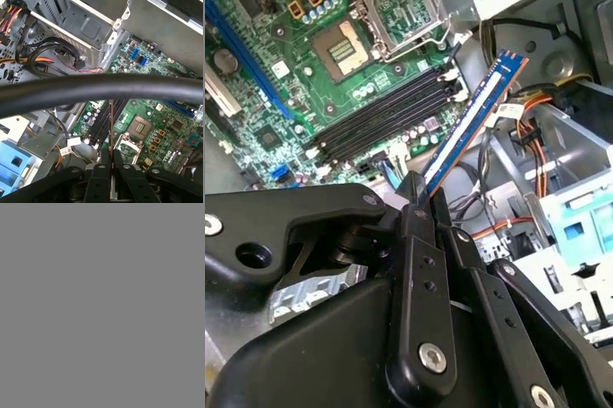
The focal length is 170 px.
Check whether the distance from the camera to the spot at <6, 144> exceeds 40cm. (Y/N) N
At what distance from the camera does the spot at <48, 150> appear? 22cm
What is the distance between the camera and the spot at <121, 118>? 35cm
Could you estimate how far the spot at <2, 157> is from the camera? 19cm
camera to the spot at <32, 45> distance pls 27cm
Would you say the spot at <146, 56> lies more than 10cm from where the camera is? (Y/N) Y
